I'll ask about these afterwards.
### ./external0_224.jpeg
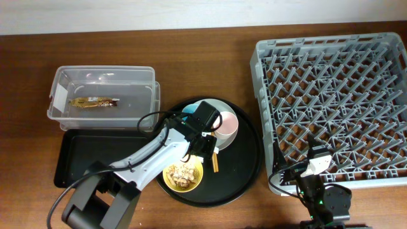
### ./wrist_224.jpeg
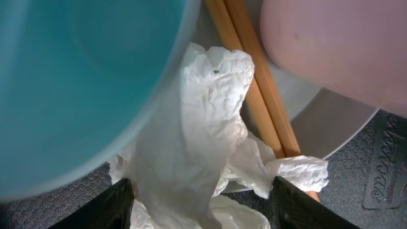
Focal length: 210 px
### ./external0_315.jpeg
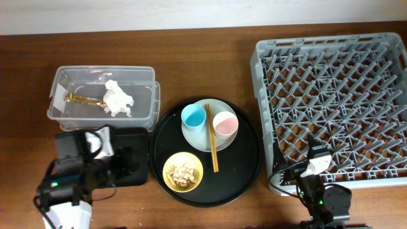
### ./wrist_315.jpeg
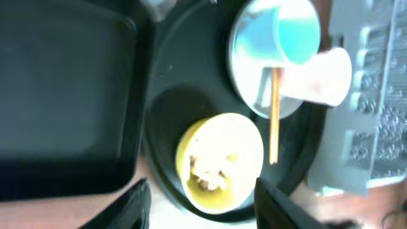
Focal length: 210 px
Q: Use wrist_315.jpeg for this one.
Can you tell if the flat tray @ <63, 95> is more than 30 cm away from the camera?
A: no
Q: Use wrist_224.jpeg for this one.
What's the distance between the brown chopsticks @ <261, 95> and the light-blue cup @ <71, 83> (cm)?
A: It's about 10.1 cm.
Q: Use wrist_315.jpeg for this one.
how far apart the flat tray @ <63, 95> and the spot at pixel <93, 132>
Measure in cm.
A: I get 4.5 cm.
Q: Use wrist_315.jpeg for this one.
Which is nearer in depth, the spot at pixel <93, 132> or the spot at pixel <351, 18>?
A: It looks like the spot at pixel <93, 132> is nearer.
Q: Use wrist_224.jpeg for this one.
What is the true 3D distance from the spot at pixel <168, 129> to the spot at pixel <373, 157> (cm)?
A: Around 13.8 cm.
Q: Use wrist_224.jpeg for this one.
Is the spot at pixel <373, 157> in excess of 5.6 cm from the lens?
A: yes
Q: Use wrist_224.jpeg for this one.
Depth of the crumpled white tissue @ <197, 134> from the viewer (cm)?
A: 8.8 cm.
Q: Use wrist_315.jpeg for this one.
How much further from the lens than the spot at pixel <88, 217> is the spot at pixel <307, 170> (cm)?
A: Close to 17.5 cm.
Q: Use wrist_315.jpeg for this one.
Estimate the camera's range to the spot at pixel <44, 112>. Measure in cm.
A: It's 19.2 cm away.
